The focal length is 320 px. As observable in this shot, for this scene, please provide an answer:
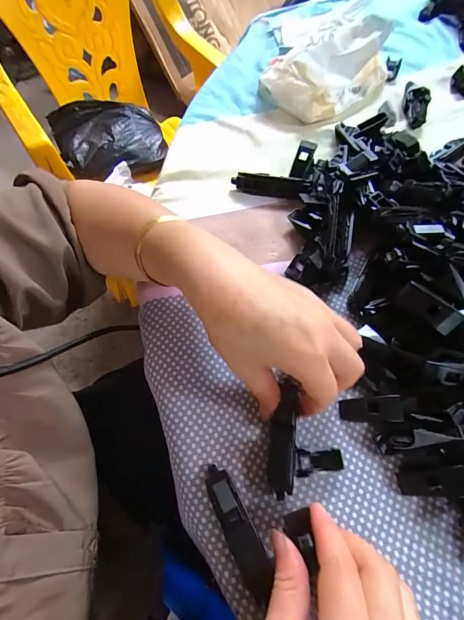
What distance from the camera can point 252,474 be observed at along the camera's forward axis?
213 mm

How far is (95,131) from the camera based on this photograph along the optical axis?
955mm

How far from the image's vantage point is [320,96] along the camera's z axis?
383 mm

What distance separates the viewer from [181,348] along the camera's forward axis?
0.832ft

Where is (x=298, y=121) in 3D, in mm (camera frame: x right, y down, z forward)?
(79, -218, 391)

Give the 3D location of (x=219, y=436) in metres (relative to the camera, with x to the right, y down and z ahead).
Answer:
(-0.009, 0.093, 0.224)

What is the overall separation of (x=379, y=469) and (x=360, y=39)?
18.74 inches

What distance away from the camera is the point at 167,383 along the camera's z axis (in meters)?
0.241

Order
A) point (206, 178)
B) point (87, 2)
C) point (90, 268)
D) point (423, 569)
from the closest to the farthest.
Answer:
point (423, 569), point (90, 268), point (206, 178), point (87, 2)

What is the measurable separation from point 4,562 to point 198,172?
36.0 centimetres

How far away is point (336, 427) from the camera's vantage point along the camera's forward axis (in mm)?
229

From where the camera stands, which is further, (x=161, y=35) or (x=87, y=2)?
(x=161, y=35)

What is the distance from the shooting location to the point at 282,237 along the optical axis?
30.6 cm

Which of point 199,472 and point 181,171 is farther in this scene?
point 181,171

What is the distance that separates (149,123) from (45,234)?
0.922m

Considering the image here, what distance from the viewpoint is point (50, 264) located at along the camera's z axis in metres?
0.253

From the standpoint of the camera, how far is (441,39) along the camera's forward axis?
487 millimetres

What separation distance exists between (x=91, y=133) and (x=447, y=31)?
0.846 meters

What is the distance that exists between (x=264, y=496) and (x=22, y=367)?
0.184m

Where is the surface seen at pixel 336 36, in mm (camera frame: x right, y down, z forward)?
(124, -322, 404)

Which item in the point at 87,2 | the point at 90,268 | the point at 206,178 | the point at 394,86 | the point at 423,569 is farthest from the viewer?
the point at 87,2

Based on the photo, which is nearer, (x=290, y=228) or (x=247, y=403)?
(x=247, y=403)

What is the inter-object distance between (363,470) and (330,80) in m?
0.418
